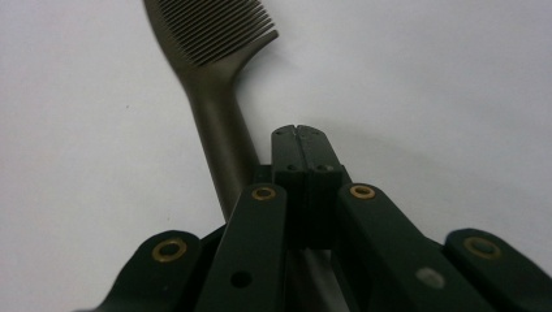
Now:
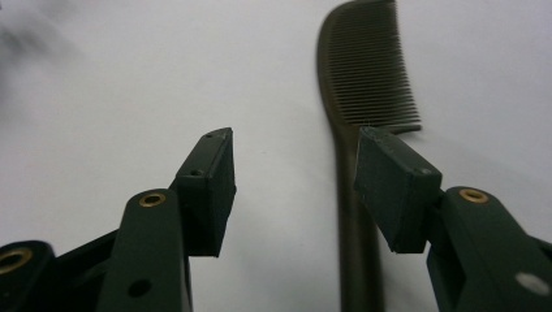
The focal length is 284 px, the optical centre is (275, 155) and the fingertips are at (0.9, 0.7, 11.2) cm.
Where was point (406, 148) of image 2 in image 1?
[212, 74]
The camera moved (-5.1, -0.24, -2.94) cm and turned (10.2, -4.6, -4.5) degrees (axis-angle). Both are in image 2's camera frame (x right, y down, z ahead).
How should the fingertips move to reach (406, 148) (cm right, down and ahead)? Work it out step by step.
In image 1: (212, 74)
Lens distortion: small
Without the rotation = (212, 74) rotated by (-10.2, 4.6, 4.5) degrees = (242, 124)
Parallax in x = 242 - 406 = -164 px
Pixels from centre = 242 - 275 = -33 px
Depth = (focal length * move right - pixels from centre * move ahead) / parallax = (284 * (-5.1) - (-33) * (-2.94)) / (-164) = (-1448.4 - 97.02) / (-164) = -1545.42 / (-164) = 9.4 cm
Right of the camera = (x - centre x) * depth / focal length = (406 - 275) * 9.4 / 284 = 4.3 cm
Down from the camera = (y - centre y) * depth / focal length = (148 - 155) * 9.4 / 284 = -0.2 cm
Offset = (right, down, depth) - fingertips = (4.3, -0.2, 9.4) - (0.9, 0.7, 11.2) = (3.4, -0.9, -1.8) cm
Is that point where the fingertips would close? maybe
